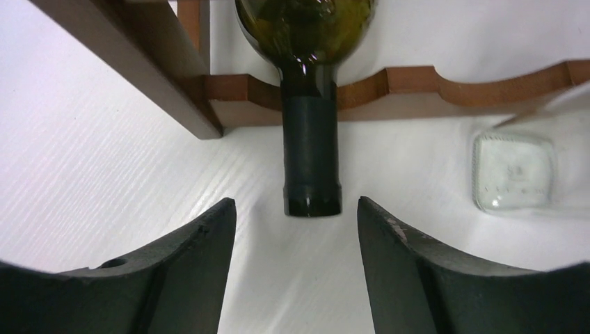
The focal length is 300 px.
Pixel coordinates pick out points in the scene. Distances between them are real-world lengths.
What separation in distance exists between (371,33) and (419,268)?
0.17 metres

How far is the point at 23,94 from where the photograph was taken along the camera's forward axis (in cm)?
18.7

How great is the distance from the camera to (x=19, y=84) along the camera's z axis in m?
0.19

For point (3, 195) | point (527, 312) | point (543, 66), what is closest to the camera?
point (527, 312)

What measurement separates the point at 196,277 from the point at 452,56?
0.20 meters

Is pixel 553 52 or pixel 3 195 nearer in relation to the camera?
pixel 3 195

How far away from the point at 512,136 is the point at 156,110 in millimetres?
225

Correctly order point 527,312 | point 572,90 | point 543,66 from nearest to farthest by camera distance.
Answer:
point 527,312, point 572,90, point 543,66

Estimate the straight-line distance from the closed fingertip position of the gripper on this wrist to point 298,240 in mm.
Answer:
37

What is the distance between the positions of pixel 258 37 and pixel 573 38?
0.712ft

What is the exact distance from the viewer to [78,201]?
0.18 metres

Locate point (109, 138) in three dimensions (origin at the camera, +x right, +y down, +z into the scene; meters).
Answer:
(-0.117, -0.018, 0.184)

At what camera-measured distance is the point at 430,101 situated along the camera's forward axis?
163mm

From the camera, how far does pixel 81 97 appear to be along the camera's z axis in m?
0.19

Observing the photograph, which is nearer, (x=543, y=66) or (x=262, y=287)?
(x=262, y=287)

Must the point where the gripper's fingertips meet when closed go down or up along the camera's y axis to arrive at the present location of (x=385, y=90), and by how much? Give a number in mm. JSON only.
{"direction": "up", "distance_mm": 58}

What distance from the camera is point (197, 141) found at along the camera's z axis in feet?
0.61

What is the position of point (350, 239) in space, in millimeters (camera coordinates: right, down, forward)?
(30, 43, 179)

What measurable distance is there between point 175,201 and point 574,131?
257mm

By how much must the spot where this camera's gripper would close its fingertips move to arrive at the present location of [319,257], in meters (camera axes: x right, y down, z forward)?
(0.014, 0.034, 0.027)

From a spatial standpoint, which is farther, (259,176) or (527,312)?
(259,176)

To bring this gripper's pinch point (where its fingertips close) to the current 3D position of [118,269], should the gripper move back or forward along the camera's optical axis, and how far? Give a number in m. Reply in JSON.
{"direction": "back", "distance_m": 0.082}

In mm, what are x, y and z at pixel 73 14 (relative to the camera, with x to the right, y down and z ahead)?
(-53, -36, 70)

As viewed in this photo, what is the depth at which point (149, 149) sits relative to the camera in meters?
0.18

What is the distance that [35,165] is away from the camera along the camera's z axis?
180 mm

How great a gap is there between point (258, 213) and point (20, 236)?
13.9 centimetres

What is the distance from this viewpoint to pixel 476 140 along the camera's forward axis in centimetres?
18.9
